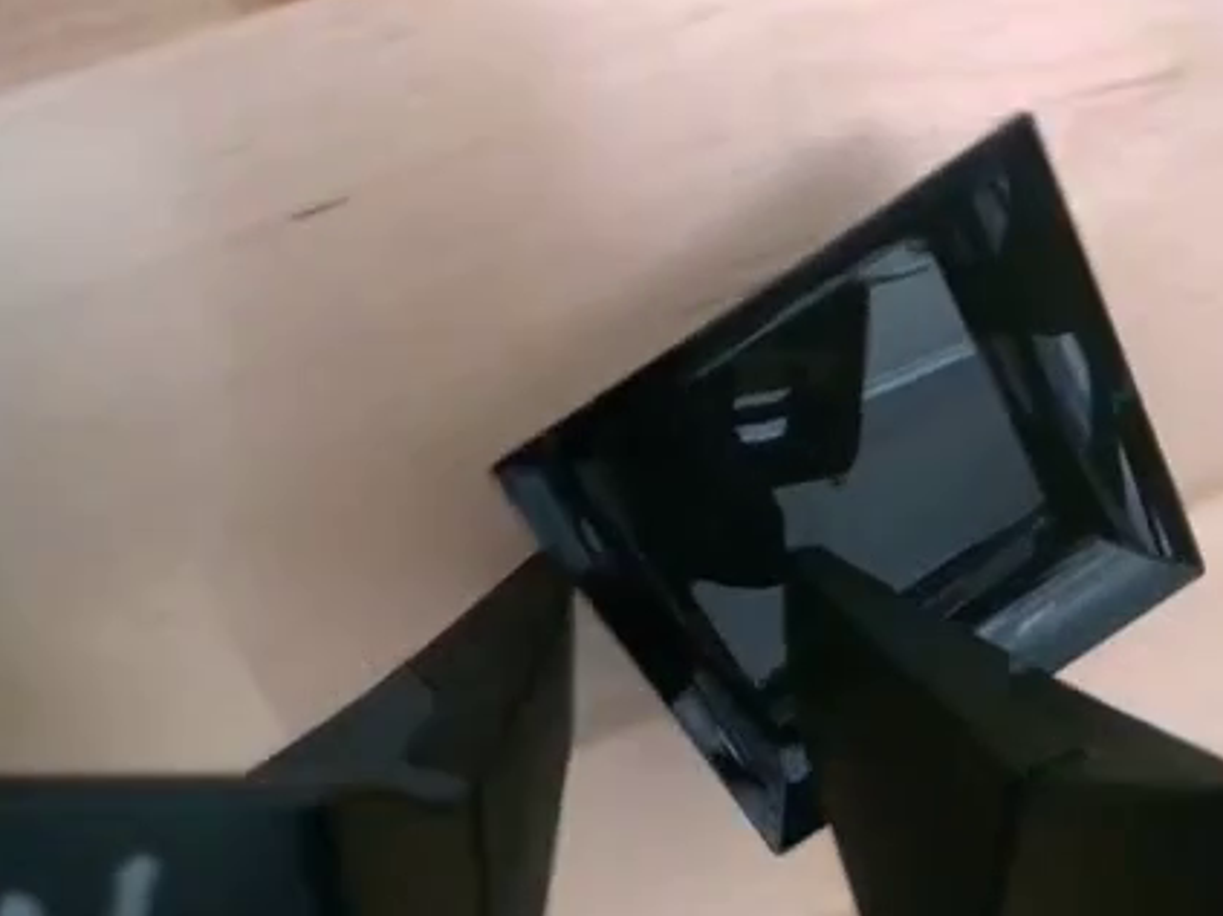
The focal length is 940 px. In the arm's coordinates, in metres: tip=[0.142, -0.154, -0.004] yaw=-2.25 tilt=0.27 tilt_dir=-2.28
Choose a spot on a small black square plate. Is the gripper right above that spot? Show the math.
Small black square plate: at (868, 495)
Spot straight below the gripper: (686, 597)
Gap right in the picture ≈ 0.019 m
Gap up in the picture ≈ 0.014 m
Picture right, in the arm's axes = (cos(yaw), sin(yaw)) = (cos(-2.25), sin(-2.25)) = (-0.628, -0.778)
Picture up, in the arm's axes = (-sin(yaw), cos(yaw)) = (0.778, -0.628)
Move = gap right × picture right + gap up × picture up = 0.019 × (-0.628, -0.778) + 0.014 × (0.778, -0.628) = (-0.001, -0.024) m
Goal = tip + move = (0.142, -0.154) + (-0.001, -0.024) = (0.141, -0.178) m
Distance to move = √((-0.001)² + (-0.024)²) = 0.024 m
Lined up (within 0.02 m)? 0.024 ≥ 0.02, so no
